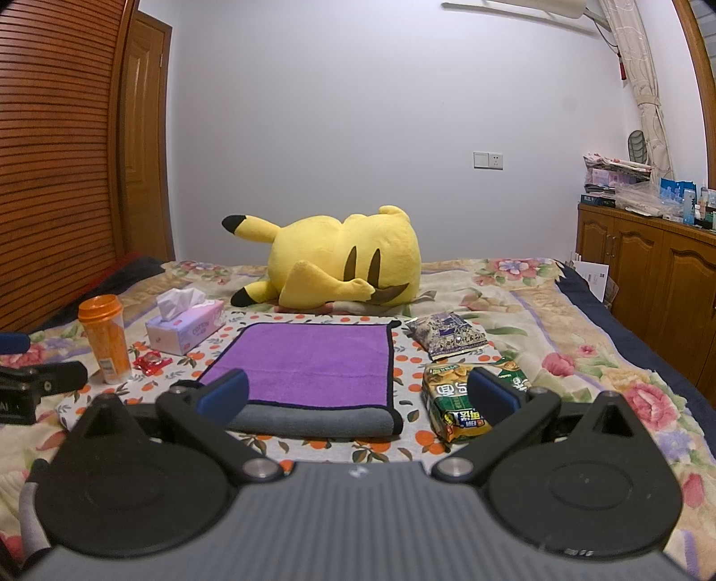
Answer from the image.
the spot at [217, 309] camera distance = 0.63 m
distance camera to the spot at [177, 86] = 1.64 m
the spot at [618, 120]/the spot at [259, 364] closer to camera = the spot at [259, 364]
